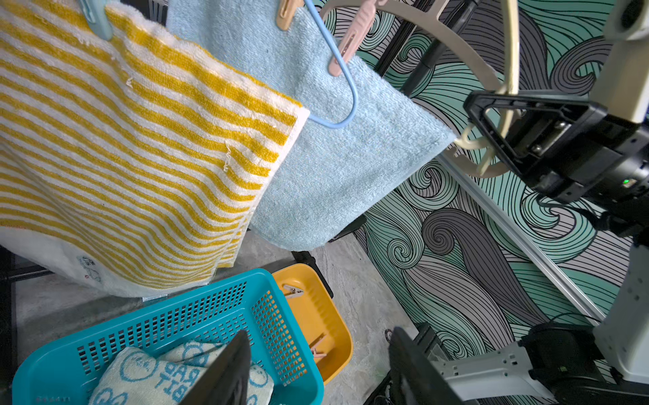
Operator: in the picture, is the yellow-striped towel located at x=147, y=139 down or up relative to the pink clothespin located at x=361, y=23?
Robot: Down.
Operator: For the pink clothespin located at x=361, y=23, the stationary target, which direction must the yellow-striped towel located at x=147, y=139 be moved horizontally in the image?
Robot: Right.
